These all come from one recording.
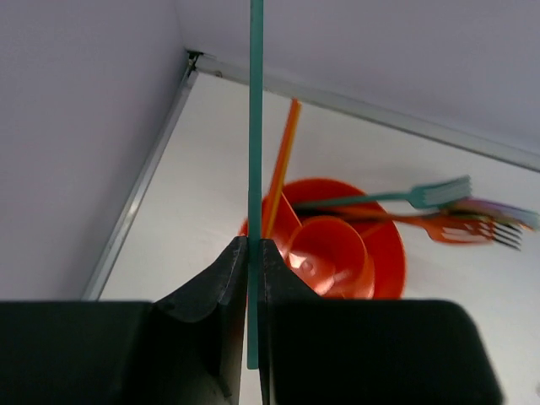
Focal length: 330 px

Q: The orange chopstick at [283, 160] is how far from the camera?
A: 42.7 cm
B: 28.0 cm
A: B
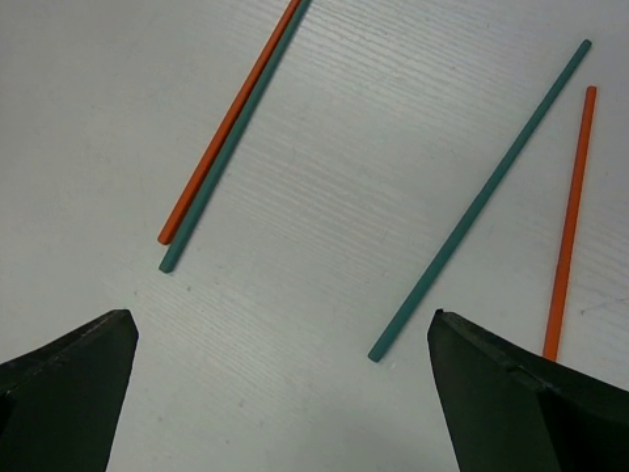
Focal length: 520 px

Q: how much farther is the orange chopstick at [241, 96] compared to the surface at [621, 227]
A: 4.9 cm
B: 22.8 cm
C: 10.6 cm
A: A
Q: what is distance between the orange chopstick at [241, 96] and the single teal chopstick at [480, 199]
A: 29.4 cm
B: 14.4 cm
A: B
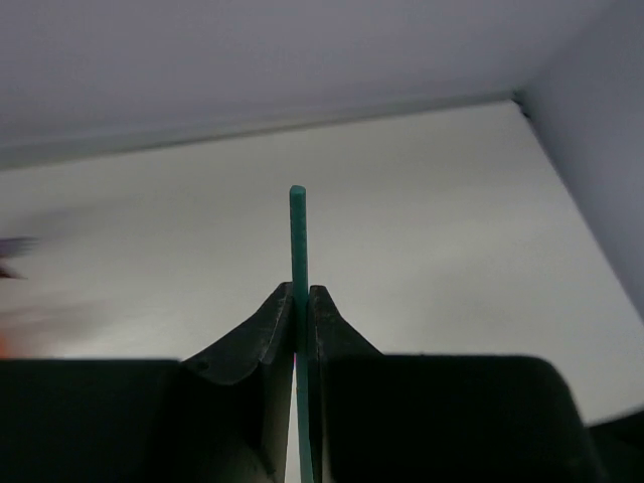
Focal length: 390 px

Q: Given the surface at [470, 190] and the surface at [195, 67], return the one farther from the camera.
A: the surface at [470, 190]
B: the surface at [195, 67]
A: A
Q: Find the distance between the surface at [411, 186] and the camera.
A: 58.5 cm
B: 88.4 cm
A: A
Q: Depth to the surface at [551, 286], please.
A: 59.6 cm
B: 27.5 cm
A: A
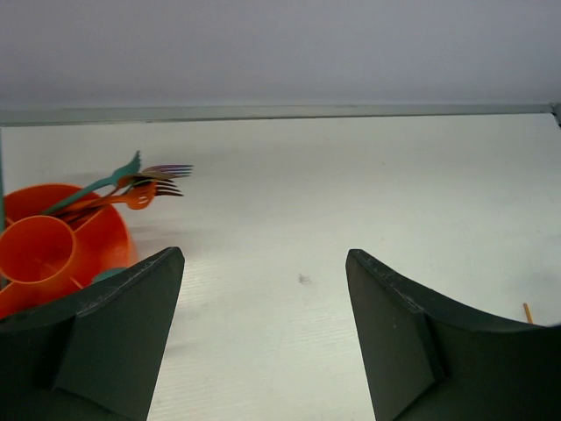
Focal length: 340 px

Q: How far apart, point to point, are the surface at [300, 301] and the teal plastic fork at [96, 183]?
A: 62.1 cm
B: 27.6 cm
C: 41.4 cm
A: B
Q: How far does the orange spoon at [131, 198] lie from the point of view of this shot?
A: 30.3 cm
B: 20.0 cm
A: A
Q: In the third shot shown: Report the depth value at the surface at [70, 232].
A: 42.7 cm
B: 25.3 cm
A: A
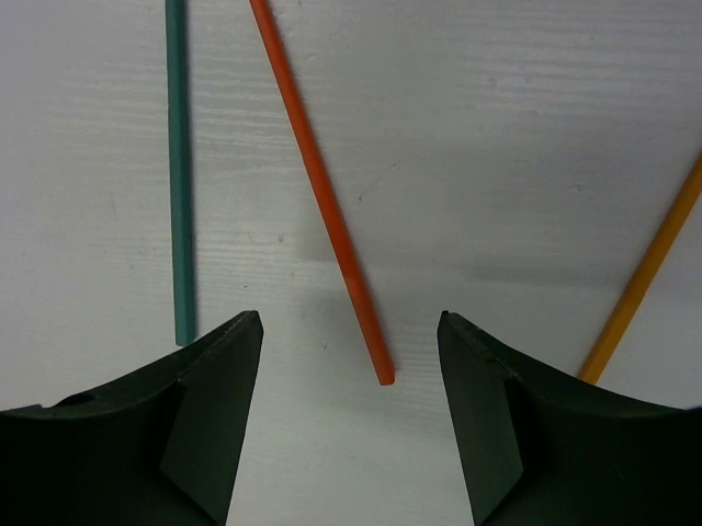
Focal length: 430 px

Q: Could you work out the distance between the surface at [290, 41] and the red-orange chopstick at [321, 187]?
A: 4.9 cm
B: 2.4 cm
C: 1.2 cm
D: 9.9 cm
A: A
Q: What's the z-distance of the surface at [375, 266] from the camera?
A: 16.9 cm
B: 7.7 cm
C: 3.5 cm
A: A
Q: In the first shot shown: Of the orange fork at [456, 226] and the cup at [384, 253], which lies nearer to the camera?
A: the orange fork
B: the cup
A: A
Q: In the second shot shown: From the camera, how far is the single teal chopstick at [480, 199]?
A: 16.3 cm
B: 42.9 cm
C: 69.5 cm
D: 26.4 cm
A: D
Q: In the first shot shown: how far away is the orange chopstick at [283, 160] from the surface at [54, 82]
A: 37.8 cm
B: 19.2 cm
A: B
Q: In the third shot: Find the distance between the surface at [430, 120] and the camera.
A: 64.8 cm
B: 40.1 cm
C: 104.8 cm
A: A
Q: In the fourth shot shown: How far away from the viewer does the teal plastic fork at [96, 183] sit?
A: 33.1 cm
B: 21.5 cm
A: A
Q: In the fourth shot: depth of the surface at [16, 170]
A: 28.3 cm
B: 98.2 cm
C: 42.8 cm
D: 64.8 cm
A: C
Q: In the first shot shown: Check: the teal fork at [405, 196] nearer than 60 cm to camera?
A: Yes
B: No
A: A
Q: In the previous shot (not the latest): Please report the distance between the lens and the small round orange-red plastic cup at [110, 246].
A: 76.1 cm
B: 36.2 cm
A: B
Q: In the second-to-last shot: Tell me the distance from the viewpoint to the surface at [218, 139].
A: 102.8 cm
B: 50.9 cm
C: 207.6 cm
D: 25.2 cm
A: B
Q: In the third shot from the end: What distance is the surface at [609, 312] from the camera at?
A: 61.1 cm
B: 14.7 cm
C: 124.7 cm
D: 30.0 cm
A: A
